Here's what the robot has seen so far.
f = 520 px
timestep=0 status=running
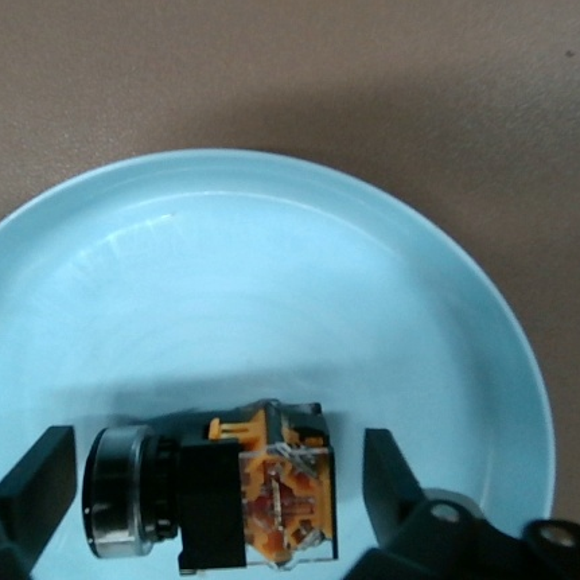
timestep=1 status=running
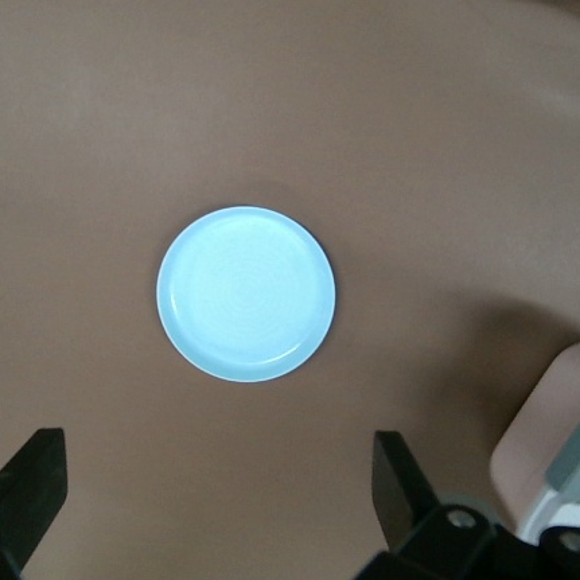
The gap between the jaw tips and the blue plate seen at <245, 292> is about 39.2 cm.
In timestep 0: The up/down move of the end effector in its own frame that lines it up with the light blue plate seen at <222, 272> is 6.1 cm up.
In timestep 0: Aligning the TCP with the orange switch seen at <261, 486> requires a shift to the right.
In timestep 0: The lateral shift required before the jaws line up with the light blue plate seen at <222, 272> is 0.2 cm to the right.
